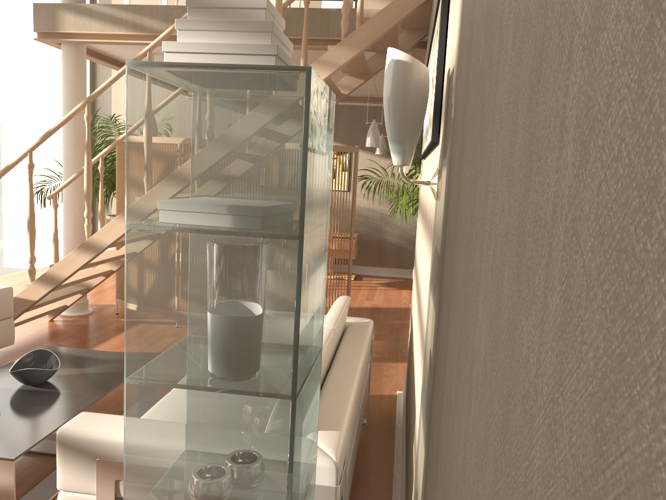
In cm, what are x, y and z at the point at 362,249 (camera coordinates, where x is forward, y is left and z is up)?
(826, -42, 0)

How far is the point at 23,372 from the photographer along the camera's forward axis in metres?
2.72

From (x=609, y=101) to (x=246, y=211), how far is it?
912 mm

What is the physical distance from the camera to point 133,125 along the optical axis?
1114 mm

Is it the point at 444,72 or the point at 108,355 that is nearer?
the point at 444,72

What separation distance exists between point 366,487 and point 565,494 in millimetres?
2563

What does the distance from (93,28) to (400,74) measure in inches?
171

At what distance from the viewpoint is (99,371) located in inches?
121

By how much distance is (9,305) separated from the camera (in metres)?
3.72

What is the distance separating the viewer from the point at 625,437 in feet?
0.66

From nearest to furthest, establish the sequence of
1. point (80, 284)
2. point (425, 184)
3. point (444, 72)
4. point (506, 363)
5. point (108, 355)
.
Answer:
point (506, 363) → point (425, 184) → point (444, 72) → point (108, 355) → point (80, 284)

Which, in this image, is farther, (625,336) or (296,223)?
(296,223)

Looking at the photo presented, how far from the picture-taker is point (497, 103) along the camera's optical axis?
0.56 meters

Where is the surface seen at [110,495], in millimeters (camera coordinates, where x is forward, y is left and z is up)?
(1782, 686, -759)

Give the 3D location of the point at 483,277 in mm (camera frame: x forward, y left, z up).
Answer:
(568, -148, -27)

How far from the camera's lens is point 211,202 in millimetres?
1114

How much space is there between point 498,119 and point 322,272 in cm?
90

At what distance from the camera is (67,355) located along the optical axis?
10.8 feet

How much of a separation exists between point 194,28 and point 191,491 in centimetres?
94

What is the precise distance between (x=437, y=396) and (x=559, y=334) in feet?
2.60

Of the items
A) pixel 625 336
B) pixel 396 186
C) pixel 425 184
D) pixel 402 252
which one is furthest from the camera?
pixel 402 252

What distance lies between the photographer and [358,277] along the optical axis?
8.08 m
